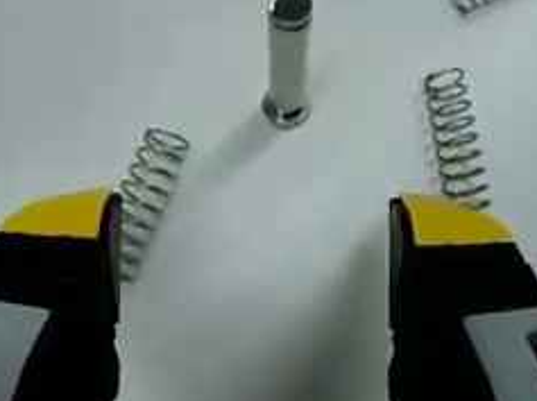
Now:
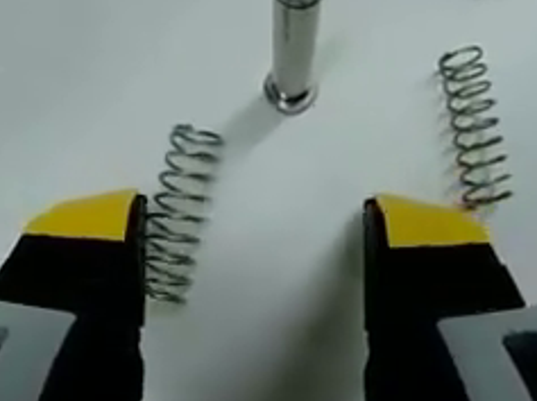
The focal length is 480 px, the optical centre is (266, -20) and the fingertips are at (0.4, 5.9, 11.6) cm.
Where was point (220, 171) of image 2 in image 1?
[221, 179]
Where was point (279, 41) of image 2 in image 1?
[274, 62]
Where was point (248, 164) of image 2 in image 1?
[247, 173]
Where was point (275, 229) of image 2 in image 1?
[272, 235]
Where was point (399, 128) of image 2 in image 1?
[389, 141]
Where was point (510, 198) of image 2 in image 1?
[490, 207]
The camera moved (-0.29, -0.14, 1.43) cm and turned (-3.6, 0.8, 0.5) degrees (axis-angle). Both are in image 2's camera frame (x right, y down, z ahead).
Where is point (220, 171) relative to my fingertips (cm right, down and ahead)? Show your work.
In image 1: (221, 179)
Lens distortion: too large to triangulate
Depth: about 13.7 cm
Right of the camera: about -1.4 cm
Down from the camera: about 5.8 cm
From the fingertips = (right, down, depth) - fingertips = (-1.4, 5.8, 13.7) - (0.4, 5.9, 11.6) = (-1.8, -0.1, 2.1) cm
Between the fingers? no
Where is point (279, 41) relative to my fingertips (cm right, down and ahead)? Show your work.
In image 1: (274, 62)
Lens distortion: small
With the camera's turn undone = (274, 62) rotated by (3.6, -0.8, -0.5) degrees = (268, 31)
Shift in x = 268 - 279 = -11 px
Pixels from centre = 268 - 266 = 2 px
Depth = (focal length * move right - pixels from centre * move ahead) / shift = (480 * (-0.29) - 2 * 1.43) / (-11) = (-139.2 - 2.86) / (-11) = -142.06 / (-11) = 12.9 cm
Right of the camera = (x - centre x) * depth / focal length = (279 - 266) * 12.9 / 480 = 0.3 cm
Down from the camera = (y - centre y) * depth / focal length = (41 - (-20)) * 12.9 / 480 = 1.6 cm
From the fingertips = (right, down, depth) - fingertips = (0.3, 1.6, 12.9) - (0.4, 5.9, 11.6) = (-0.1, -4.3, 1.3) cm
Between the fingers? no
